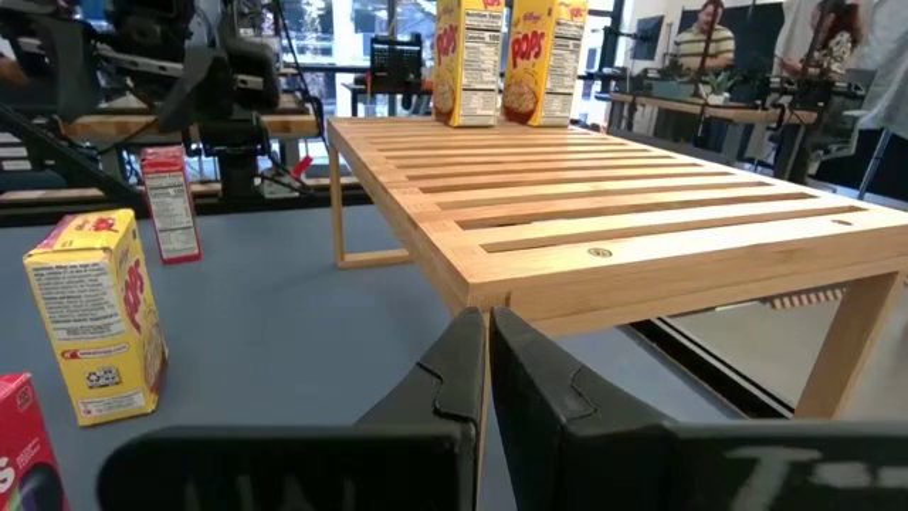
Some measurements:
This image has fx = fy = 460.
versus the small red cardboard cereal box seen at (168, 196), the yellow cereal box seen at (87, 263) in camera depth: closer
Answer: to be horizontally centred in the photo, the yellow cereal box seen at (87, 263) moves right.
